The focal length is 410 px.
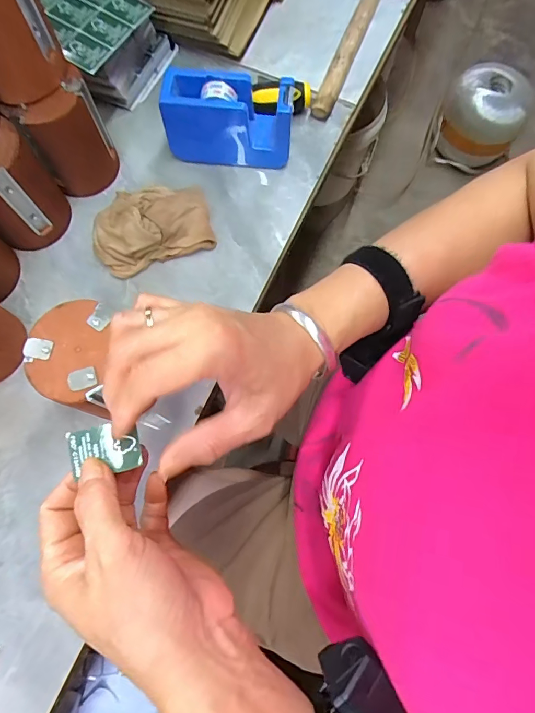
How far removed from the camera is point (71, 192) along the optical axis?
439 millimetres

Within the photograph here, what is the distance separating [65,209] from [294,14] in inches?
14.74

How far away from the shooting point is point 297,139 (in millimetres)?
469

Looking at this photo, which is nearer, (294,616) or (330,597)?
(330,597)

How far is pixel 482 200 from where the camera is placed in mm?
294

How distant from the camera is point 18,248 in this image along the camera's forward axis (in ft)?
1.40

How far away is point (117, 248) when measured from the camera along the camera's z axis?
1.344 feet

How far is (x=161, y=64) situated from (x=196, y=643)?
1.878 ft

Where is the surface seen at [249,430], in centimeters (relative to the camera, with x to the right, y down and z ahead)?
(-1.0, 4.3, 23.9)

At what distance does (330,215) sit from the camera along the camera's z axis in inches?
45.72

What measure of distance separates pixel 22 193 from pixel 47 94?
87mm

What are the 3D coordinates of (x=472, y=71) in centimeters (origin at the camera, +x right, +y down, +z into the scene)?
(54.5, -76.1, 110.3)

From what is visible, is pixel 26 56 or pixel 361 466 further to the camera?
pixel 26 56

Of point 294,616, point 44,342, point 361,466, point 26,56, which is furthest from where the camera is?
point 294,616

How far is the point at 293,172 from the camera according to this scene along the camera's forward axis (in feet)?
1.50

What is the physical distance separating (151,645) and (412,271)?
0.26m

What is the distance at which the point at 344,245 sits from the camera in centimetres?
122.8

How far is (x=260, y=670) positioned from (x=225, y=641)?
26mm

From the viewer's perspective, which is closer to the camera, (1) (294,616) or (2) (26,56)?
(2) (26,56)

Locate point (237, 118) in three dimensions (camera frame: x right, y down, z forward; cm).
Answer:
(-2.9, -23.4, 40.7)

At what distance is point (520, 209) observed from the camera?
0.28 meters

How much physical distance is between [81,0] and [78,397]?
41.5 cm

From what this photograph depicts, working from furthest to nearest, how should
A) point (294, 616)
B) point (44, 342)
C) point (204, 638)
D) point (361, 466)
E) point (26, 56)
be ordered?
point (294, 616) > point (26, 56) > point (44, 342) > point (361, 466) > point (204, 638)
